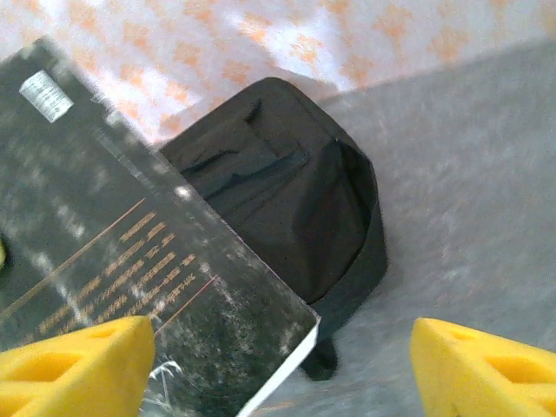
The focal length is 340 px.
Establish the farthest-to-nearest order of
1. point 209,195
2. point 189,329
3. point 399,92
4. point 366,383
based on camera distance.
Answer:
point 399,92
point 209,195
point 366,383
point 189,329

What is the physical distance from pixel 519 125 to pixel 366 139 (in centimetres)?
20.1

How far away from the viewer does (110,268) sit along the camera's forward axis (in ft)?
0.512

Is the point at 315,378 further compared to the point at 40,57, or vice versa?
the point at 315,378

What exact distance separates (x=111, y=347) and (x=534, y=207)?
43.1cm

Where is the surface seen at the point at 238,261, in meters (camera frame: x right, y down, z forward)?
(-0.021, 0.027, 0.163)

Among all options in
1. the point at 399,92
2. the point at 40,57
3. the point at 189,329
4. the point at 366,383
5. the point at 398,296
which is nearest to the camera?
the point at 189,329

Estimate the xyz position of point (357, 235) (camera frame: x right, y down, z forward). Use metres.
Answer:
(0.086, 0.034, 0.385)

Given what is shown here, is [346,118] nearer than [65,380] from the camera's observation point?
No

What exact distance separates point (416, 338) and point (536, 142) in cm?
43.7

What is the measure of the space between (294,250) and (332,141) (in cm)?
15.5

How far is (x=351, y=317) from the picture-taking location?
1.246 feet

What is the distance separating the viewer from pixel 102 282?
0.504 ft

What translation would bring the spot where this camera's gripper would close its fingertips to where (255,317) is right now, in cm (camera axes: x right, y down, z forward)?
(-1.2, 1.7, 6.3)

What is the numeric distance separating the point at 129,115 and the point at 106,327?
0.789m

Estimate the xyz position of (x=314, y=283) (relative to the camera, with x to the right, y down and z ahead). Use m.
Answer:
(0.035, 0.081, 0.353)

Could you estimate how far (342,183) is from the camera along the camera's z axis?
431 mm

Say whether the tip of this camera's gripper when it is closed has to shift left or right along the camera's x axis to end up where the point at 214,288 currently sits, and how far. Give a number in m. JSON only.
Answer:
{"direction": "left", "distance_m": 0.032}

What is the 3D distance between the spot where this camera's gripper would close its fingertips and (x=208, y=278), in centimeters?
7.5

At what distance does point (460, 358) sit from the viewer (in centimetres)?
6.9

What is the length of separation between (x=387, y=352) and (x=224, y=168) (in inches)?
10.96

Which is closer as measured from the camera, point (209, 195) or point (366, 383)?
point (366, 383)

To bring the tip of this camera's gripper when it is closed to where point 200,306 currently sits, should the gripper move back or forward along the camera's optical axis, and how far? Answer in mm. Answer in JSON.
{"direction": "forward", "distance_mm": 63}

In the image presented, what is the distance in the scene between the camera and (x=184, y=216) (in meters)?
0.166

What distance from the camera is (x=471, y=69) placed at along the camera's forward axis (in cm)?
52.7

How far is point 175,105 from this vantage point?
0.725 m

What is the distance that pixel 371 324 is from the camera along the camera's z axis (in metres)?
0.368
